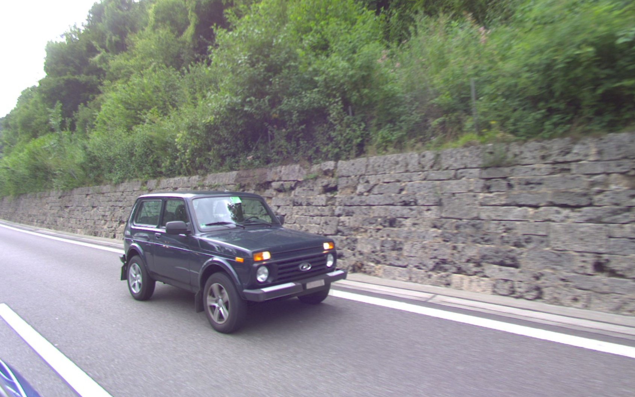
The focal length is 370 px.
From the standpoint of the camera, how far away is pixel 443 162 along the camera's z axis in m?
6.32

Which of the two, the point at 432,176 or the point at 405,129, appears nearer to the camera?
the point at 432,176

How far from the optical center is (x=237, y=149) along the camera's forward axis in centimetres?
1046

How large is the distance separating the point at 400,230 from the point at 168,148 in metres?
9.61

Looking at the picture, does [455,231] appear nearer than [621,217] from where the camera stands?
No

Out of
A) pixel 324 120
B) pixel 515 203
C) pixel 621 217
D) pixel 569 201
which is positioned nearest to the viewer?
pixel 621 217

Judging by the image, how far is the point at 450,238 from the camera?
591 centimetres

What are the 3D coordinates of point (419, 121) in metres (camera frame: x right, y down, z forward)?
(2.14, -1.57, 7.86)

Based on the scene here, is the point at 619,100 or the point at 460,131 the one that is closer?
the point at 619,100

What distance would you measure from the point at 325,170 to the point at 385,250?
2316 mm

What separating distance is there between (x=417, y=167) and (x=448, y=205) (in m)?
0.88

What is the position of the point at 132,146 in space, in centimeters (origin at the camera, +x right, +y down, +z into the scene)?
(-748, -204, 1503)

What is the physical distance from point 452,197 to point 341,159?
9.42ft

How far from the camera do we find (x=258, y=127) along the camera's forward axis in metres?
9.63

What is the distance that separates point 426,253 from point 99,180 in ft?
54.7

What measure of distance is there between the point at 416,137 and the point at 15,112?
86353mm

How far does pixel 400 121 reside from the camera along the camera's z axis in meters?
7.57

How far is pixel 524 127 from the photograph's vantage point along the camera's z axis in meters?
5.81

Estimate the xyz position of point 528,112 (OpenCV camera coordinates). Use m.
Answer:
(3.24, -1.29, 5.79)

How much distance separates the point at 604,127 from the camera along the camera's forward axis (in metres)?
5.29

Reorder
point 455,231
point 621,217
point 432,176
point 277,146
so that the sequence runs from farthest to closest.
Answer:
point 277,146 → point 432,176 → point 455,231 → point 621,217

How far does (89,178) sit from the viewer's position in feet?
61.6

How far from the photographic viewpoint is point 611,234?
464cm
